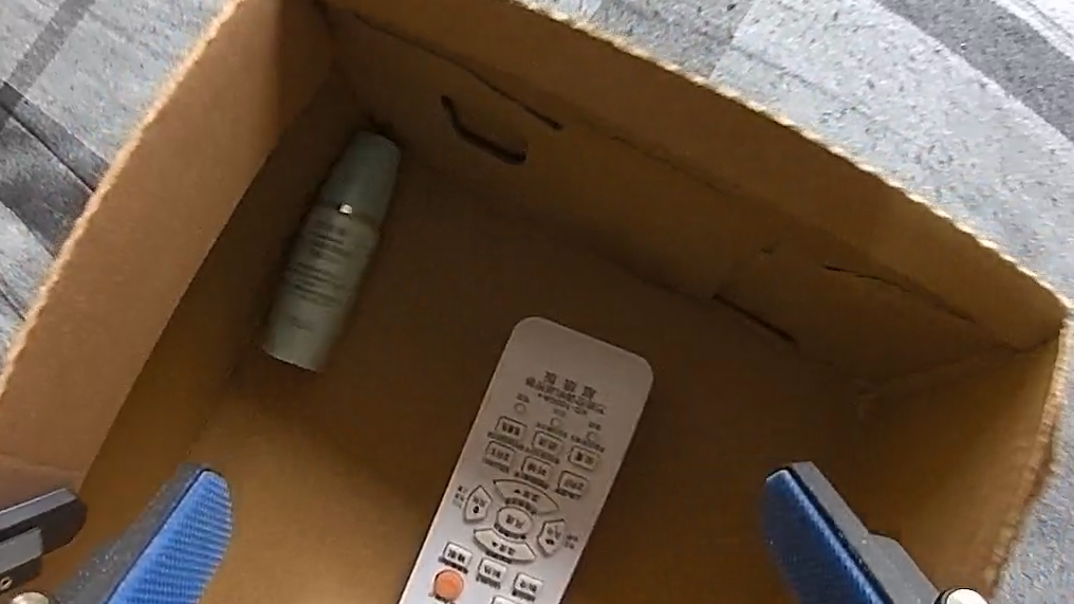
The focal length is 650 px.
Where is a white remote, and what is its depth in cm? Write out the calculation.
Location: (562, 404)
Opposite edges: (446, 492), (582, 549)
Span in the image = sqrt((582 - 446)^2 + (549 - 492)^2) = 147 px
Actual span ≈ 4.6 cm
Distance from the camera = focal length * actual span / span in the image = 650 * 4.6 / 147 = 20.3 cm
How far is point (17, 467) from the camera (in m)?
0.13
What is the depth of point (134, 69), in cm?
28.5
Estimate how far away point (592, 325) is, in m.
0.22
